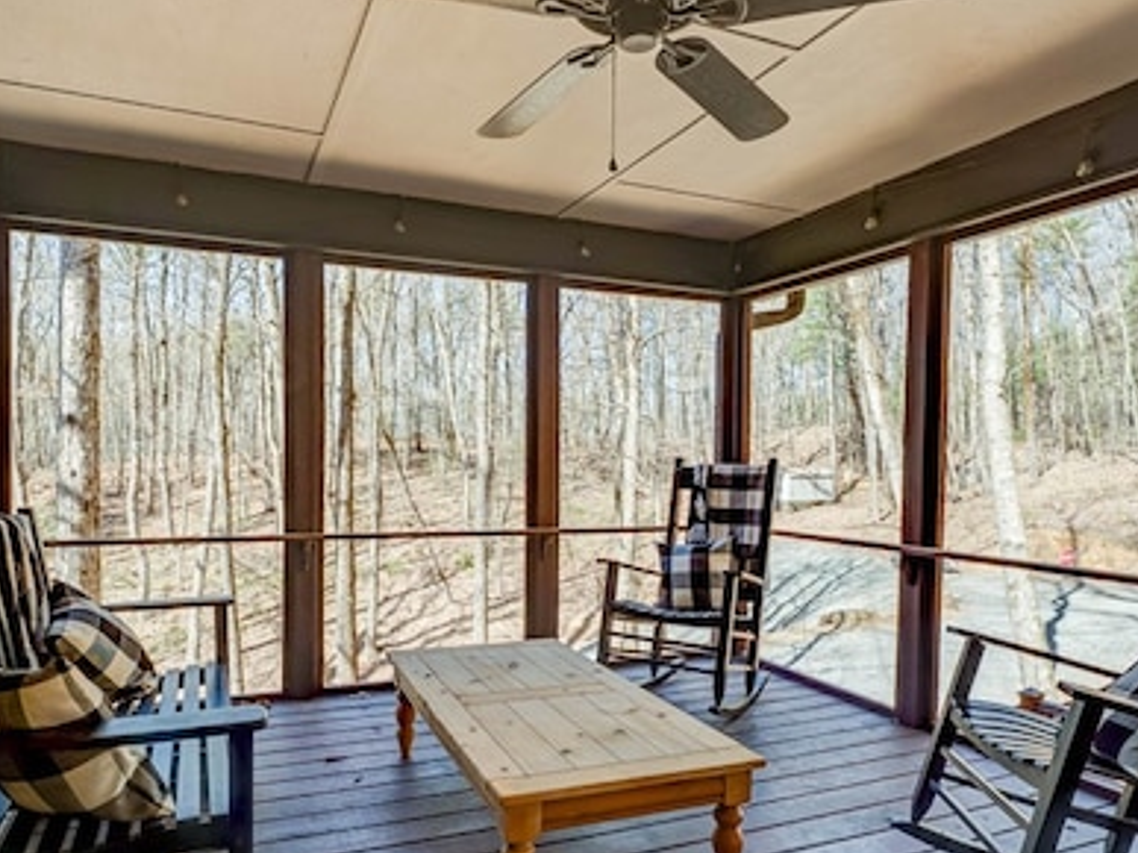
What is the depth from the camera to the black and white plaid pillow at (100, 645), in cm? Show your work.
Edge pixels: (48, 595), (156, 684)
True size across the line of sight ≈ 36.0 cm
Apparent size = √((156 − 48)² + (684 − 595)²) = 140 px
Focal length ≈ 810 px
Distance = focal length × true size / apparent size = 810 × 36.0 / 140 = 208.3 cm
